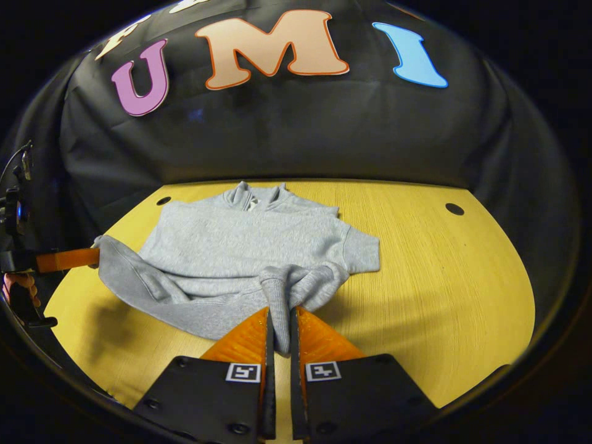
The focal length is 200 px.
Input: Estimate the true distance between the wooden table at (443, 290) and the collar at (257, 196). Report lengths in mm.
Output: ~436 millimetres
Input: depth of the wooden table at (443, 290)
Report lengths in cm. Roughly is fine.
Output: ~21 centimetres
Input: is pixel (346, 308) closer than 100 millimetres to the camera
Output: No
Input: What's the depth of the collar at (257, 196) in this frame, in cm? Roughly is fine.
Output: ~46 centimetres
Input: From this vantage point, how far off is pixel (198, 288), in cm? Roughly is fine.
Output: ~23 centimetres
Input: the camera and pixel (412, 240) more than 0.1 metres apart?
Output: Yes
